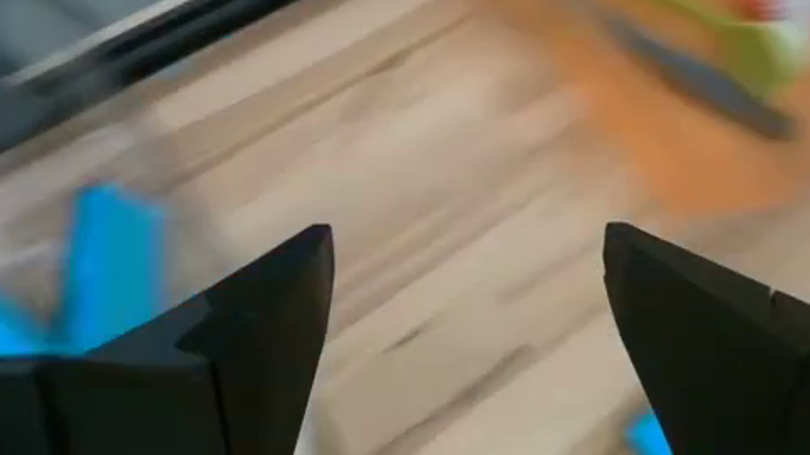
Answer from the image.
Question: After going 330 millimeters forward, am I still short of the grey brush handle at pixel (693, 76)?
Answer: No.

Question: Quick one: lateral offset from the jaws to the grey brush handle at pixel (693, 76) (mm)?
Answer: Right 157 millimeters.

